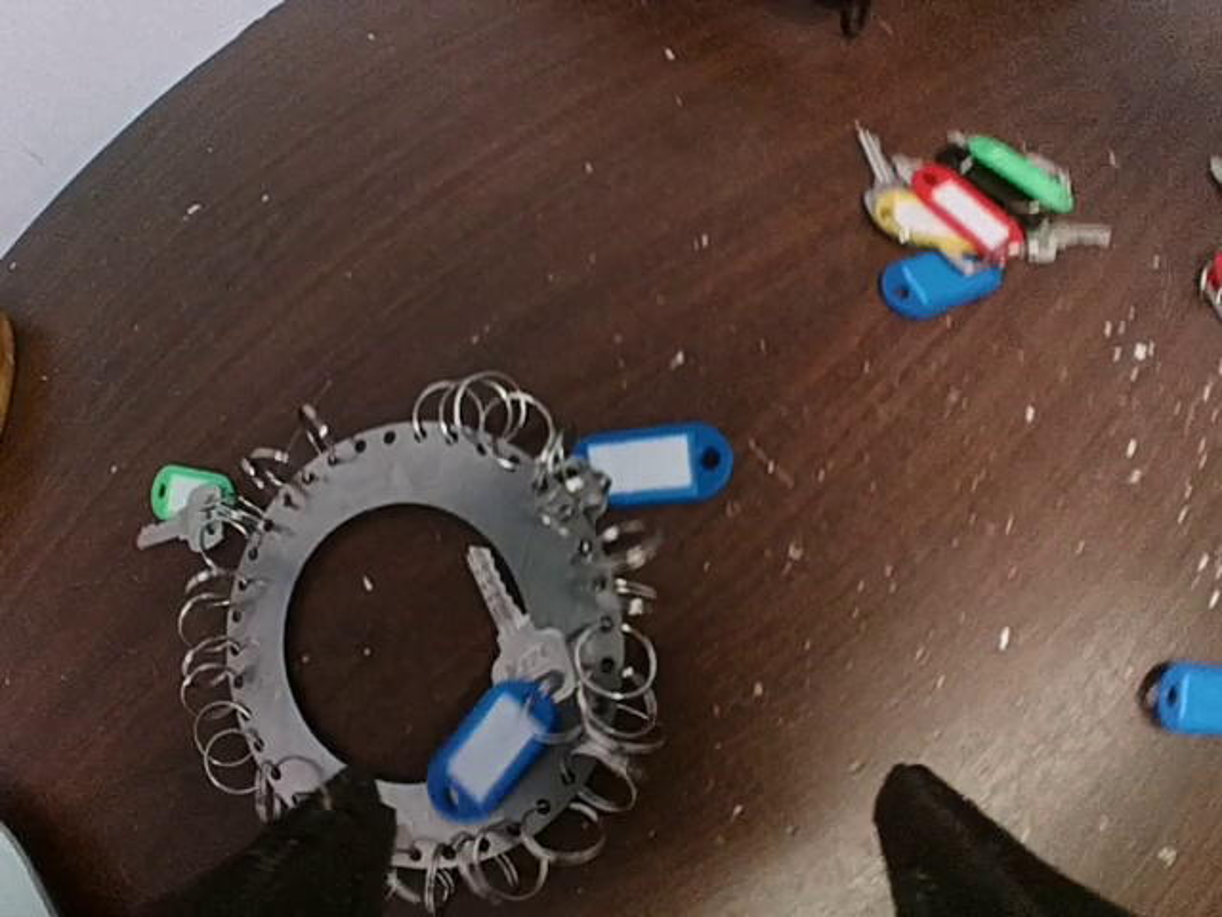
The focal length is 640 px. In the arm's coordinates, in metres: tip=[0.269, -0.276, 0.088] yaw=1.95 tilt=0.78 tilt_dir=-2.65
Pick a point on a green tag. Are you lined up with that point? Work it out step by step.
Green tag: pixel (176, 482)
Spot straight below the gripper: (670, 759)
Offset right in the picture ≈ -0.190 m
Offset up in the picture ≈ 0.087 m
Picture right, in the arm's axes = (cos(yaw), sin(yaw)) = (cos(1.95), sin(1.95)) = (-0.370, 0.929)
Picture up, in the arm's axes = (-sin(yaw), cos(yaw)) = (-0.929, -0.370)
Move = offset right × picture right + offset up × picture up = -0.190 × (-0.370, 0.929) + 0.087 × (-0.929, -0.370) = (-0.011, -0.209) m
New position = tip + move = (0.269, -0.276) + (-0.011, -0.209) = (0.258, -0.485) m
Length of the move = √((-0.011)² + (-0.209)²) = 0.209 m
Lined up (within 0.02 m)? 0.209 ≥ 0.02, so no
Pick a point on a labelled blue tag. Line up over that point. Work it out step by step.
Labelled blue tag: pixel (923, 285)
Spot straight below the gripper: (670, 759)
Offset right in the picture ≈ 0.089 m
Offset up in the picture ≈ 0.142 m
Picture right, in the arm's axes = (cos(yaw), sin(yaw)) = (cos(1.95), sin(1.95)) = (-0.370, 0.929)
Picture up, in the arm's axes = (-sin(yaw), cos(yaw)) = (-0.929, -0.370)
Move = offset right × picture right + offset up × picture up = 0.089 × (-0.370, 0.929) + 0.142 × (-0.929, -0.370) = (-0.165, 0.030) m
New position = tip + move = (0.269, -0.276) + (-0.165, 0.030) = (0.104, -0.246) m
Length of the move = √((-0.165)² + 0.030²) = 0.168 m
Lined up already (within 0.02 m)? 0.168 ≥ 0.02, so no
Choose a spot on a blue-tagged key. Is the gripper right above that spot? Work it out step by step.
Blue-tagged key: pixel (676, 463)
Spot straight below the gripper: (670, 759)
Offset right in the picture ≈ 0.003 m
Offset up in the picture ≈ 0.083 m
Picture right, in the arm's axes = (cos(yaw), sin(yaw)) = (cos(1.95), sin(1.95)) = (-0.370, 0.929)
Picture up, in the arm's axes = (-sin(yaw), cos(yaw)) = (-0.929, -0.370)
Move = offset right × picture right + offset up × picture up = 0.003 × (-0.370, 0.929) + 0.083 × (-0.929, -0.370) = (-0.078, -0.028) m
New position = tip + move = (0.269, -0.276) + (-0.078, -0.028) = (0.191, -0.304) m
Length of the move = √((-0.078)² + (-0.028)²) = 0.083 m
Lined up (within 0.02 m)? 0.083 ≥ 0.02, so no
